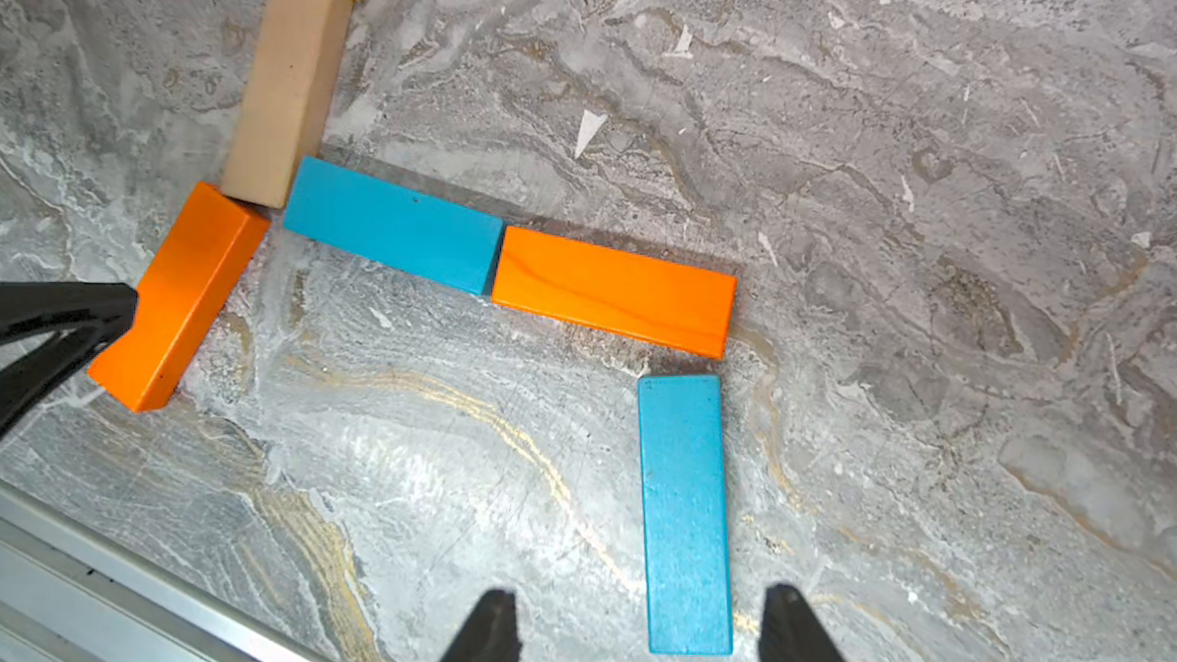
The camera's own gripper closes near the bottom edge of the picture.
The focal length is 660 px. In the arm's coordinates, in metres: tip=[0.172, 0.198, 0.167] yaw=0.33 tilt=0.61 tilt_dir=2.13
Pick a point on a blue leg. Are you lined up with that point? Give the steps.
Blue leg: pixel (685, 518)
Going straight down, the gripper lands at: (715, 457)
Error right in the image ≈ -0.011 m
Error up in the image ≈ -0.020 m
Image right, in the arm's axes = (cos(yaw), sin(yaw)) = (cos(0.33), sin(0.33)) = (0.946, 0.324)
Image up, in the arm's axes = (-sin(yaw), cos(yaw)) = (-0.324, 0.946)
Move = error right × image right + error up × image up = -0.011 × (0.946, 0.324) + (-0.020) × (-0.324, 0.946) = (-0.004, -0.022) m
New position = tip + move = (0.172, 0.198) + (-0.004, -0.022) = (0.168, 0.176) m
Distance to move = √((-0.004)² + (-0.022)²) = 0.022 m
Lined up (within 0.02 m)? 0.022 ≥ 0.02, so no
